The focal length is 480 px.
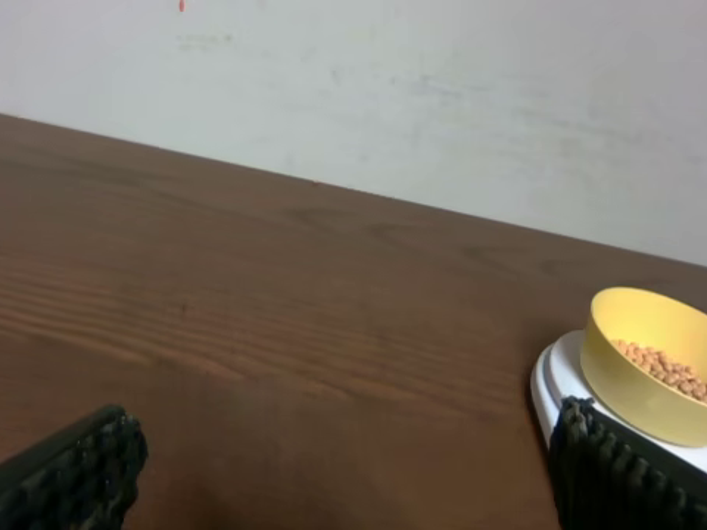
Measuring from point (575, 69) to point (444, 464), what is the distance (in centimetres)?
46.2

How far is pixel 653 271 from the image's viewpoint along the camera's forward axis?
1.992 feet

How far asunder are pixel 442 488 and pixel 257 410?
0.118 m

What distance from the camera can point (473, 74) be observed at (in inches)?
21.20

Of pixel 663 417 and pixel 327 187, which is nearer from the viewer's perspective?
pixel 663 417

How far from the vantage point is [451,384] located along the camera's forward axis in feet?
1.139

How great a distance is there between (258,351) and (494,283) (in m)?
0.266

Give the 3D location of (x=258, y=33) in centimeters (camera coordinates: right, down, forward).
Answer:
(-10.4, -25.4, 52.1)

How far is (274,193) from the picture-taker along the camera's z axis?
21.55 inches

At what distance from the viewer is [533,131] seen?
57.1 centimetres

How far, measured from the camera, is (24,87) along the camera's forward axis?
554mm

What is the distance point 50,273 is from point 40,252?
30 mm

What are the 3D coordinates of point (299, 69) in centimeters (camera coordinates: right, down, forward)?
(-6.1, -22.1, 54.0)

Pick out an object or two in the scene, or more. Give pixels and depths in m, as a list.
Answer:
- bowl (679, 367): 0.343 m

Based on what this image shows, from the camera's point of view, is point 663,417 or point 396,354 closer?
point 663,417

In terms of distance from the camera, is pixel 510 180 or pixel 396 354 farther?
pixel 510 180

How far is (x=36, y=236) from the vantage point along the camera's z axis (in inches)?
15.01

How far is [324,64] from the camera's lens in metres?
0.537
